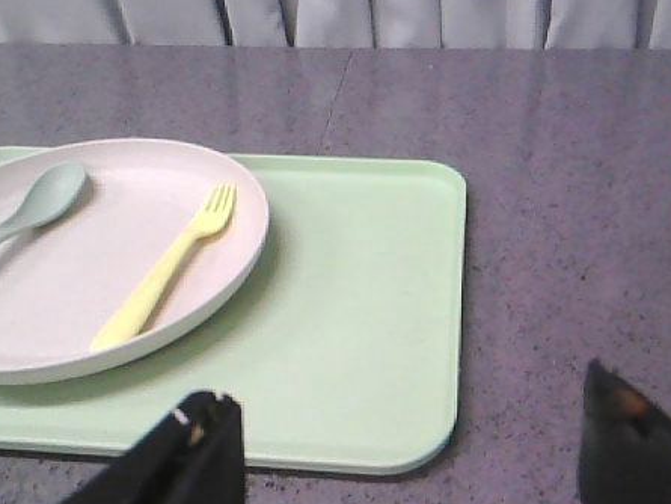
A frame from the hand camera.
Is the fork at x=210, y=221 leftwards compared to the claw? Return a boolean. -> True
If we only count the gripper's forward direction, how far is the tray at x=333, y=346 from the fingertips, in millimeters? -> 257
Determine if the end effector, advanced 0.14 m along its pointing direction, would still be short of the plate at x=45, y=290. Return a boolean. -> True
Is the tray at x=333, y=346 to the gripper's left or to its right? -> left
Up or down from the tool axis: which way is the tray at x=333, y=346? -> down
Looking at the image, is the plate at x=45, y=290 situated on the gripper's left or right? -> left
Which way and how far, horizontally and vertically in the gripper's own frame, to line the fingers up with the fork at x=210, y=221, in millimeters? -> left: 125 / down: 92
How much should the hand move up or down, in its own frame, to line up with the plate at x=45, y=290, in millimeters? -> down: 114
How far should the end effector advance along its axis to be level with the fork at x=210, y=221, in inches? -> 14.2
